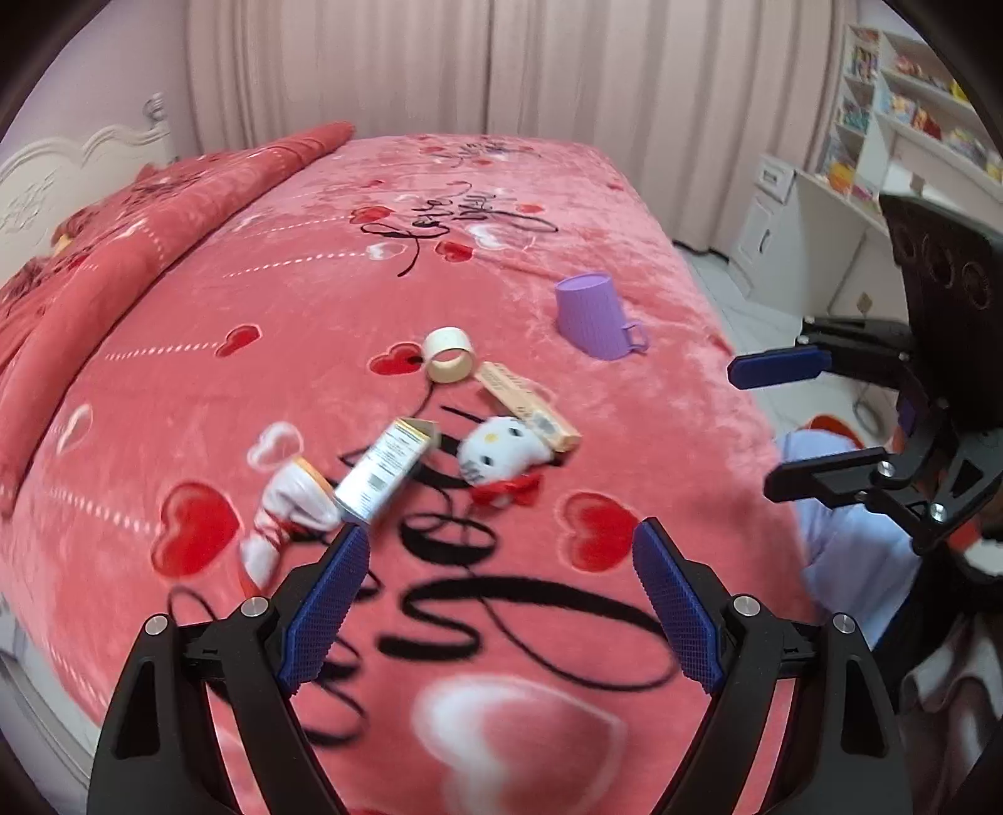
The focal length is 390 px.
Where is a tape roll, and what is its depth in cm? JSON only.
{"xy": [448, 353], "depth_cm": 31.1}
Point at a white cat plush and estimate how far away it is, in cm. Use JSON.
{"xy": [495, 448], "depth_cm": 24.5}
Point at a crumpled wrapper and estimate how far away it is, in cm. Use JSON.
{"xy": [285, 507], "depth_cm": 21.4}
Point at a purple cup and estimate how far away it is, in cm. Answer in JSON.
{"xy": [595, 314], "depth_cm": 32.8}
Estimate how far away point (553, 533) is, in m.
0.236
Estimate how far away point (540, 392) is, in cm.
30.8
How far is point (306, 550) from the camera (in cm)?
22.0
